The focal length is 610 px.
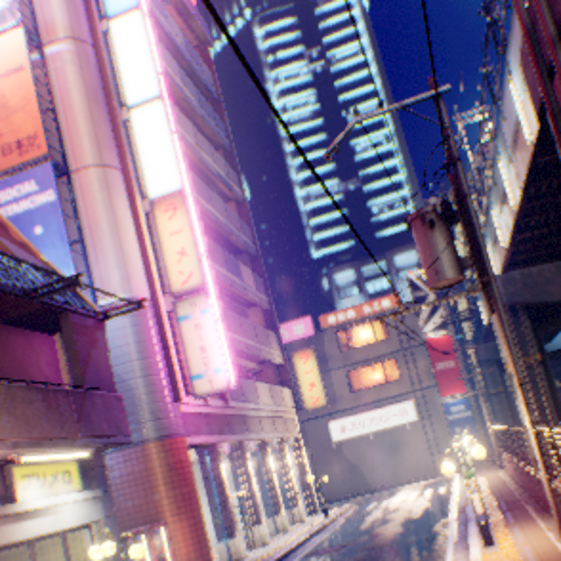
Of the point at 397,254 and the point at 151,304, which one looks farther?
the point at 397,254

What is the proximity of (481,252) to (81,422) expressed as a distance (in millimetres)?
9105

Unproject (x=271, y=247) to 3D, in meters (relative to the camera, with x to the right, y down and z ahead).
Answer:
(-0.71, -3.45, 76.76)

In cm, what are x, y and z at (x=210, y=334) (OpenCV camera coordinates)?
(-222, 193, 2040)

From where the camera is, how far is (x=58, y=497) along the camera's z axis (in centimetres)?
1259

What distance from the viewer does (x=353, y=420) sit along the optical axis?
1624 inches

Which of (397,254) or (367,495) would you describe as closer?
(367,495)

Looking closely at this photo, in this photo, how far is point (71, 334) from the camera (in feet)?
46.4

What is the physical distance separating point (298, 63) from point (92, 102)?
6329 centimetres

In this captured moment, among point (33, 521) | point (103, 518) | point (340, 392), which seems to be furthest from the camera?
point (340, 392)

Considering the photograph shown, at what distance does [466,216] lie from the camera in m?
13.0

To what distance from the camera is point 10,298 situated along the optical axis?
12.8 meters

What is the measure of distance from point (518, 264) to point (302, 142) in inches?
2075

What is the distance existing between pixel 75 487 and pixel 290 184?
66.7 metres

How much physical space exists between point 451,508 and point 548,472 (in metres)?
10.8

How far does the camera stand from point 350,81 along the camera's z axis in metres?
78.8

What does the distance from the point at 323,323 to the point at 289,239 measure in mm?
33662

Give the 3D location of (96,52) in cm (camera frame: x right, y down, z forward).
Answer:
(-607, -740, 2305)

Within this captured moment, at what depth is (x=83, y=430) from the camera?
12.9 m

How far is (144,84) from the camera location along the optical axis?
23.3m

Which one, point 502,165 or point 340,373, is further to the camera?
point 340,373

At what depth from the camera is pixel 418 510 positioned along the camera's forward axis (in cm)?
2284

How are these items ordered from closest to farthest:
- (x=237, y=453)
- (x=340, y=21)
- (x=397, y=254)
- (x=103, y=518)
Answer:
1. (x=103, y=518)
2. (x=237, y=453)
3. (x=397, y=254)
4. (x=340, y=21)
